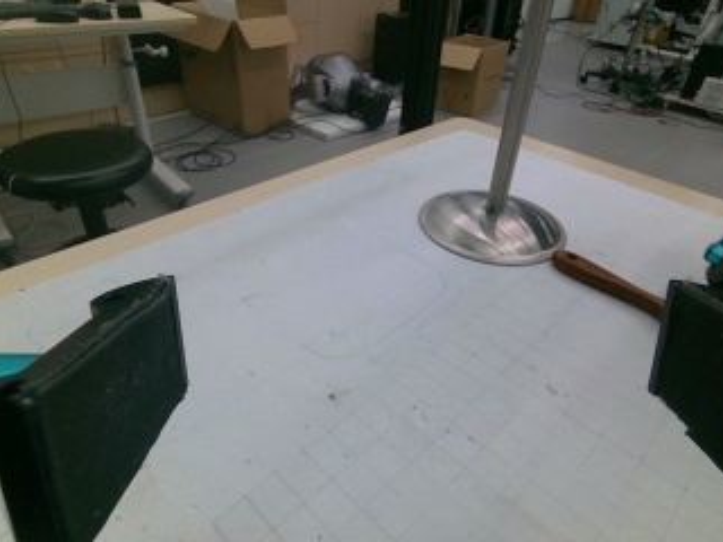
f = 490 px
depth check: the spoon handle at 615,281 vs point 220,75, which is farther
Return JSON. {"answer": "point 220,75"}
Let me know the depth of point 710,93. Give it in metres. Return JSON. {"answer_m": 2.918}
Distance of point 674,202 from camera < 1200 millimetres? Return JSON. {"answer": true}
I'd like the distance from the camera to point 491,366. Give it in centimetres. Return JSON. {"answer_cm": 34.3}
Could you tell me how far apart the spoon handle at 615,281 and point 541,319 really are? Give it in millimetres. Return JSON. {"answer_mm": 81}
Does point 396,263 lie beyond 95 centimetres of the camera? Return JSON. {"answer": false}
